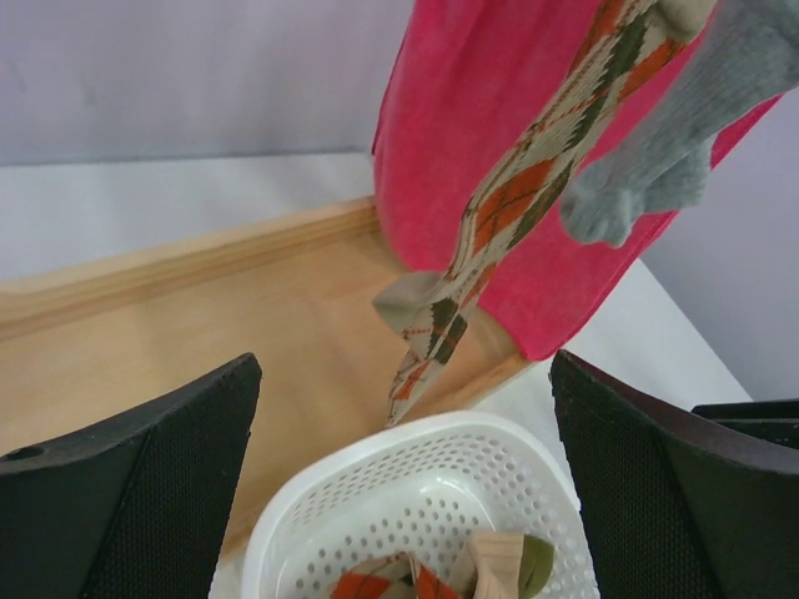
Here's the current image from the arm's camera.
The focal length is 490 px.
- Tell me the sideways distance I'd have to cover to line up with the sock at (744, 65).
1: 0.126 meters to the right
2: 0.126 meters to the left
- 1
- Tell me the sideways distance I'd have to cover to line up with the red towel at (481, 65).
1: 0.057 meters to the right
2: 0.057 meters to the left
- 1
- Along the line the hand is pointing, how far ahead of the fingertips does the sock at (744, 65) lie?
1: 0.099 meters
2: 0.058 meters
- 1
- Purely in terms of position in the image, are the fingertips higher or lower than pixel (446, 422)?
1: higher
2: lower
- 1
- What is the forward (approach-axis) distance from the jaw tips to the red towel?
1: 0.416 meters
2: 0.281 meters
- 2
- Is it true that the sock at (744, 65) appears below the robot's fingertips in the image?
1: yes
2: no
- 2
